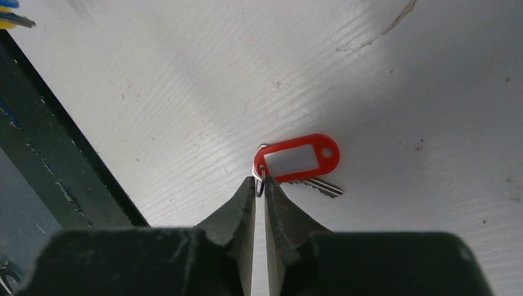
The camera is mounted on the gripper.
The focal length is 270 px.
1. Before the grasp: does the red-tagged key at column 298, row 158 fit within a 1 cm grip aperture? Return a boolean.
false
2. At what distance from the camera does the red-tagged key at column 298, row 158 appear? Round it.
The z-distance from the camera to the red-tagged key at column 298, row 158 is 15 cm.
